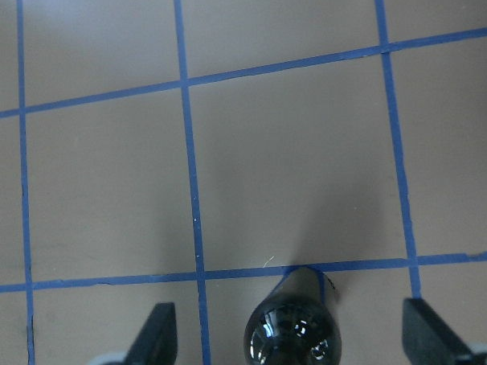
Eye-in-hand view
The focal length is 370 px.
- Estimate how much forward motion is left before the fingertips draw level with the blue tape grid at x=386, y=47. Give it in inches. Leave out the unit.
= 11.1
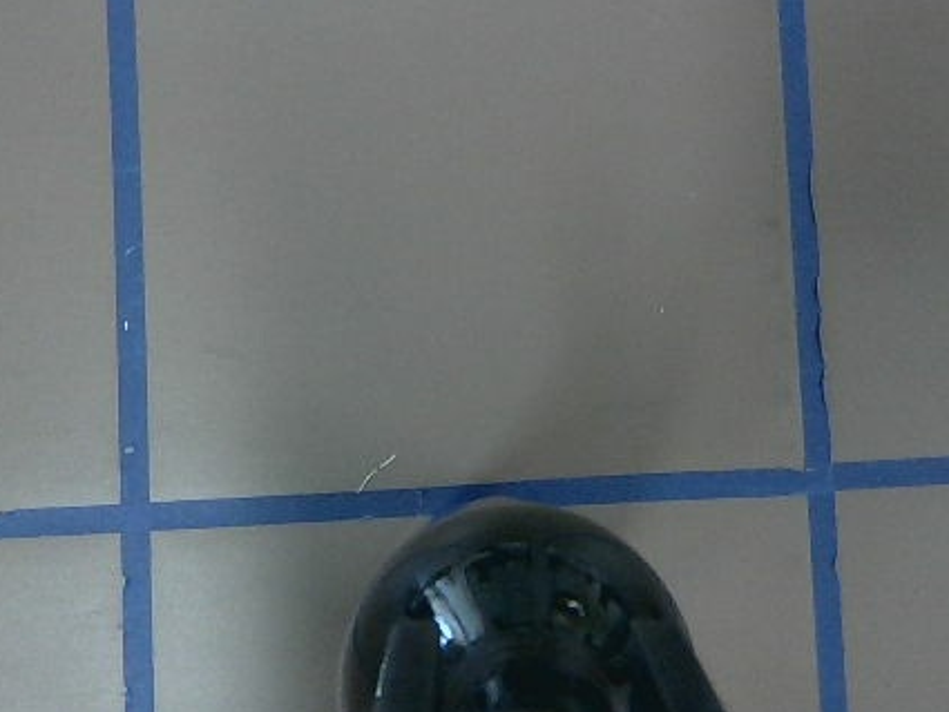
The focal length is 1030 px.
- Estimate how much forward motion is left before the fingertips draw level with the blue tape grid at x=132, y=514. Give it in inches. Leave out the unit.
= 7.8
